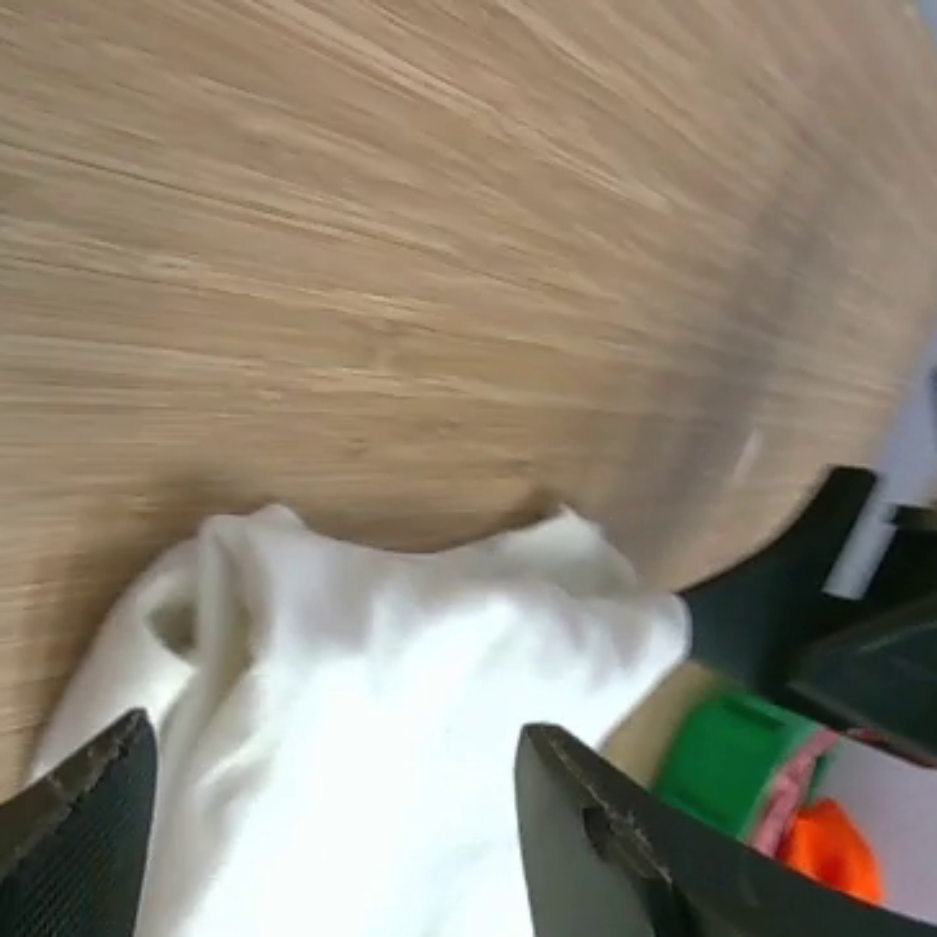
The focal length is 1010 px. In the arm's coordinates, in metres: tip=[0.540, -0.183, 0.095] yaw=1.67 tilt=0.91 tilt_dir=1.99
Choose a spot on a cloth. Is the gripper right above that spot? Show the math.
Cloth: at (338, 693)
Going straight down, the gripper lands at: (51, 567)
Gap right in the picture ≈ 0.036 m
Gap up in the picture ≈ -0.034 m
Picture right, in the arm's axes = (cos(yaw), sin(yaw)) = (cos(1.67), sin(1.67)) = (-0.099, 0.995)
Picture up, in the arm's axes = (-sin(yaw), cos(yaw)) = (-0.995, -0.099)
Move = gap right × picture right + gap up × picture up = 0.036 × (-0.099, 0.995) + (-0.034) × (-0.995, -0.099) = (0.030, 0.039) m
New position = tip + move = (0.540, -0.183) + (0.030, 0.039) = (0.570, -0.144) m
Length of the move = √(0.030² + 0.039²) = 0.049 m
Lined up (within 0.02 m)? 0.049 ≥ 0.02, so no
